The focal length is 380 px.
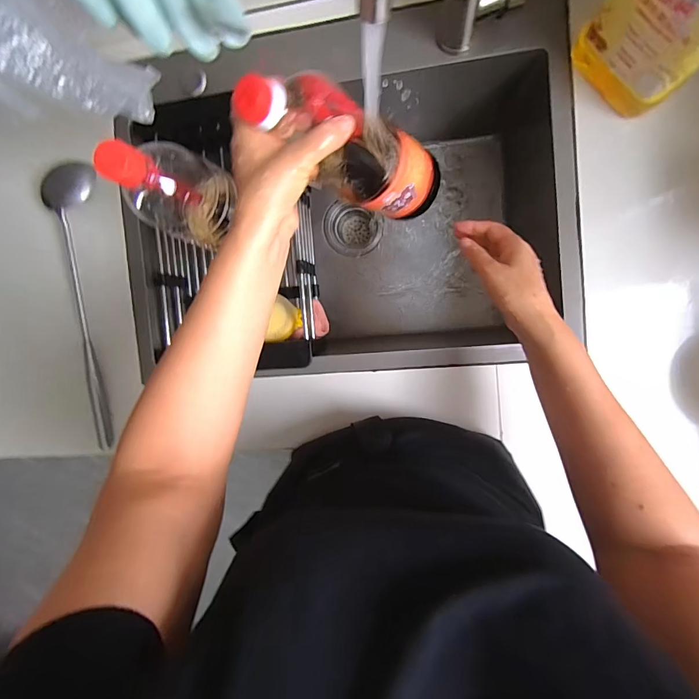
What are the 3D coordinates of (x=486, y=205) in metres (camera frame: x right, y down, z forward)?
(0.237, -0.250, 0.645)

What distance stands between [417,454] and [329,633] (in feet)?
0.675

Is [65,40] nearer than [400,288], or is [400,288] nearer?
[65,40]

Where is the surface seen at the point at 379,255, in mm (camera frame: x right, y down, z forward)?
(55, -170, 676)

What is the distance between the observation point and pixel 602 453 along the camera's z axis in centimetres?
31.1

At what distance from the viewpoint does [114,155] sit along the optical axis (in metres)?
0.318

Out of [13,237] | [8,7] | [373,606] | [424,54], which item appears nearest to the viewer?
[373,606]

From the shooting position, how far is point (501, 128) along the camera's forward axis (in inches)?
23.83

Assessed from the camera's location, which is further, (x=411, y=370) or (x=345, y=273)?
(x=345, y=273)

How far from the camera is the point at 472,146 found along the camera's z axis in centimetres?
63.0

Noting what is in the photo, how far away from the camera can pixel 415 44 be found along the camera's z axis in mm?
475

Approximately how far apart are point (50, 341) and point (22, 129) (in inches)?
13.19

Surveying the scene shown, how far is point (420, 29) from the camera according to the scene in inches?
18.20

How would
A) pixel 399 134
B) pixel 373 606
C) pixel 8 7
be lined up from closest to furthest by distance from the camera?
1. pixel 373 606
2. pixel 8 7
3. pixel 399 134

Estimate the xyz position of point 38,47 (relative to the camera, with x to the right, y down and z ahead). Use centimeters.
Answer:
(-21.9, -21.3, 26.5)

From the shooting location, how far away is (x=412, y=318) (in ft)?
2.244

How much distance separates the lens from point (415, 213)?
1.456 feet

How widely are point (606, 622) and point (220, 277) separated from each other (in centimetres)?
31.2

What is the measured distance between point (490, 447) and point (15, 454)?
0.749 meters

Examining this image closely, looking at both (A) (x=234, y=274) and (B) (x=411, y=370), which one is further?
(B) (x=411, y=370)

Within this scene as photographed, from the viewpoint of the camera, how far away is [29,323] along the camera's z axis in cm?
64.5

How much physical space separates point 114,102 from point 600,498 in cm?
52.5

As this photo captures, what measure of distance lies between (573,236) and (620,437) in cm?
25.8
